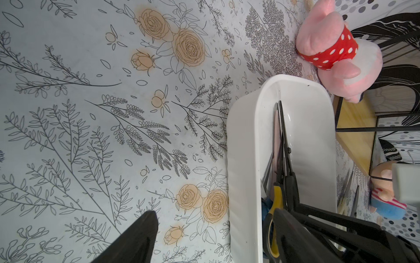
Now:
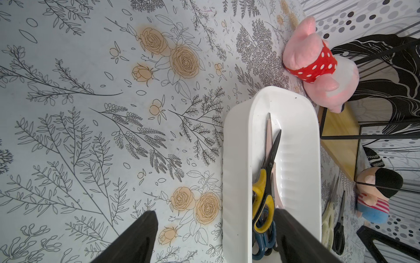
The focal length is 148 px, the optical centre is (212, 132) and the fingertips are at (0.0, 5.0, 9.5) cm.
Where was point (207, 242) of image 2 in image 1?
[215, 241]
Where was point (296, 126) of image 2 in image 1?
[309, 118]
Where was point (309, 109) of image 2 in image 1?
[325, 99]
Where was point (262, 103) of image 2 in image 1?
[269, 93]
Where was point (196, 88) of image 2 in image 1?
[202, 77]
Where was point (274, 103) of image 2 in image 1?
[284, 92]
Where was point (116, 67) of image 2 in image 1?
[113, 54]
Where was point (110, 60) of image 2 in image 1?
[106, 46]
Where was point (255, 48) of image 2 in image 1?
[266, 32]
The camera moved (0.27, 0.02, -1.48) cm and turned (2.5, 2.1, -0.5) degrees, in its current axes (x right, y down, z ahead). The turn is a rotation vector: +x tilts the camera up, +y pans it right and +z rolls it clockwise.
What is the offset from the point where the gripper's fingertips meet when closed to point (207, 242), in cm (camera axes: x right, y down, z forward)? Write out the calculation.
Match in image 1: (215, 241)
Lens distortion: small
Corrected for the turn = (215, 241) rotated by (-2.5, -2.1, 0.5) degrees = (209, 251)
Parallax in y = 251 - 242 = 9 px, too small to triangulate
Depth ≈ 19.0 cm
Right of the camera ≈ -0.7 cm
Down from the camera ≈ 13.3 cm
Offset = (right, down, depth) - fingertips = (-0.7, 13.3, 19.0) - (0.0, 5.0, 9.5) = (-0.7, 8.3, 9.5) cm
Between the fingers? no
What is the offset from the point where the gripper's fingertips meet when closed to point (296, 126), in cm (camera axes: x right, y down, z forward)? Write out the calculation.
Match in image 1: (309, 118)
Lens distortion: small
Corrected for the turn = (309, 118) rotated by (-2.5, -2.1, 0.5) degrees = (301, 126)
Parallax in x = 301 - 296 = 5 px, too small to triangulate
Depth ≈ 25.4 cm
Right of the camera = (x - centre x) × depth / focal length = (296 - 212) × 25.4 / 148 = 14.4 cm
Down from the camera = (y - centre y) × depth / focal length = (126 - 132) × 25.4 / 148 = -1.0 cm
Offset = (right, down, depth) - fingertips = (14.4, -1.0, 25.4) - (0.0, 5.0, 9.5) = (14.4, -6.0, 15.9) cm
Between the fingers? no
